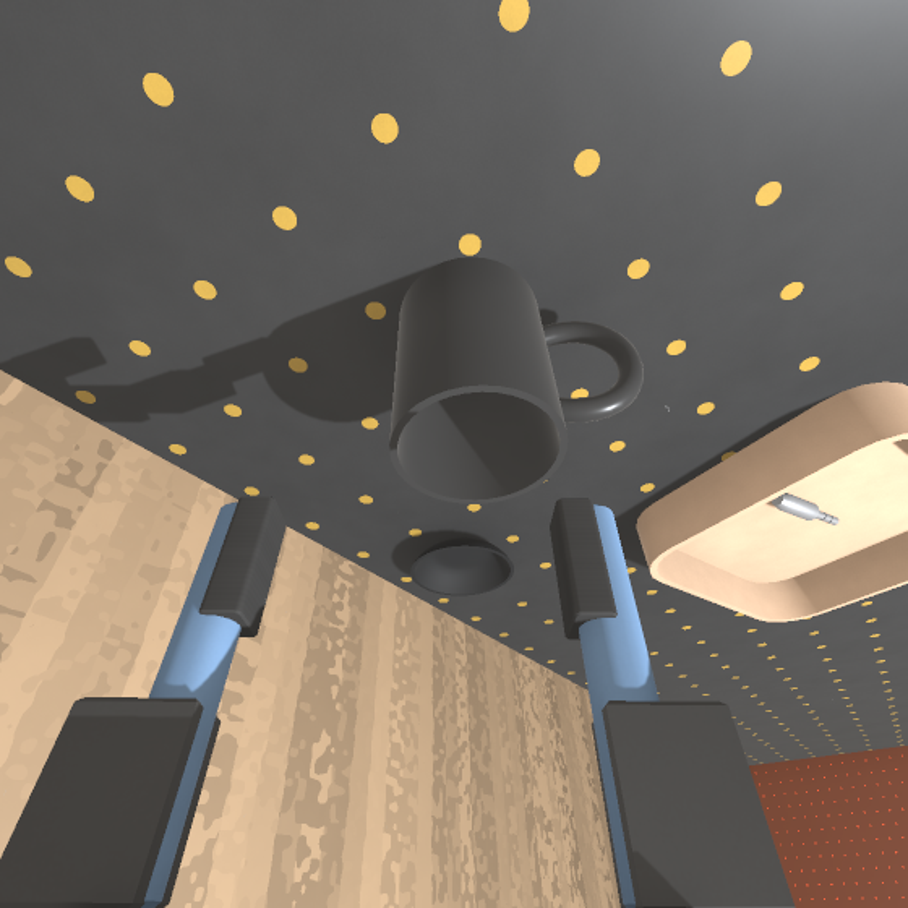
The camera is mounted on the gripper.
Q: lateral offset of the tray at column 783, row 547 from the end effector's fingertips.
right: 283mm
Identify the one nearer the gripper fingertips: the bowl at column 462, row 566 or the surface at column 884, row 456.
the bowl
What's the straight-line gap from fingertip to the plug?
about 337mm
right shift needed to reach the mug?
yes
